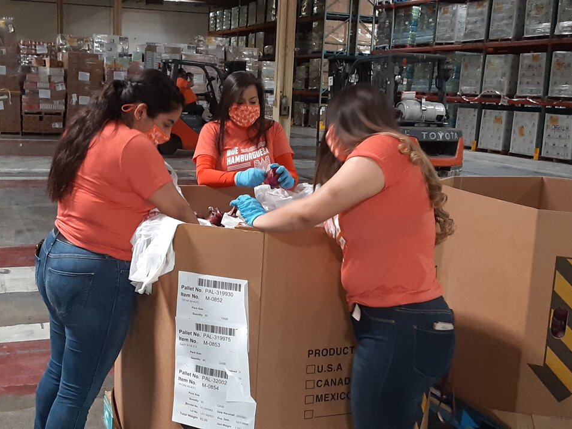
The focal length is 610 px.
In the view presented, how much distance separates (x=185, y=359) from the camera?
6.15ft

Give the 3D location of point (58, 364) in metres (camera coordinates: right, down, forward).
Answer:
(-0.77, 0.51, 2.05)

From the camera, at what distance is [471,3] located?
40.4ft

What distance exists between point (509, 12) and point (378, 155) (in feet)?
37.4

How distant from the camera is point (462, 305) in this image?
234cm

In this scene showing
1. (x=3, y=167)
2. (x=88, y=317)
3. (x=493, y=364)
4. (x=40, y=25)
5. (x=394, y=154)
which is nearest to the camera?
(x=394, y=154)

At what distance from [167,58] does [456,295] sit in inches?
432

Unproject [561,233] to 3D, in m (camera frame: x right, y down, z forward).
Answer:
(0.91, 0.06, 2.01)

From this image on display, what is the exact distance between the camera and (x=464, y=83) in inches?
502

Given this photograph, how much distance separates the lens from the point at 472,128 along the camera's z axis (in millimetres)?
12951

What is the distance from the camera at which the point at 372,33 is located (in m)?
16.3

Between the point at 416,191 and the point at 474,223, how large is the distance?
0.74 meters

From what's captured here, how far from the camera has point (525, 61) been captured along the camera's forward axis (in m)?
11.4

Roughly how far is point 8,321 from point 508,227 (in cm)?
293

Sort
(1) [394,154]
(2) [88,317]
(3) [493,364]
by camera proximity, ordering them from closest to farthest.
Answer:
(1) [394,154], (2) [88,317], (3) [493,364]

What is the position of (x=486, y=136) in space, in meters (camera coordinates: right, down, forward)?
(4.13, -1.61, 12.51)

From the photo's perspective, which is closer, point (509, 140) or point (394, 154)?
point (394, 154)

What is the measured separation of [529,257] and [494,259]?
6.1 inches

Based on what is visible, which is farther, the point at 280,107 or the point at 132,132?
the point at 280,107

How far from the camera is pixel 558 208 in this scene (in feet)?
9.38

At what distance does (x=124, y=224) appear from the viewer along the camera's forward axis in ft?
6.15

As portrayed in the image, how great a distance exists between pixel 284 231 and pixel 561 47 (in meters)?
11.4
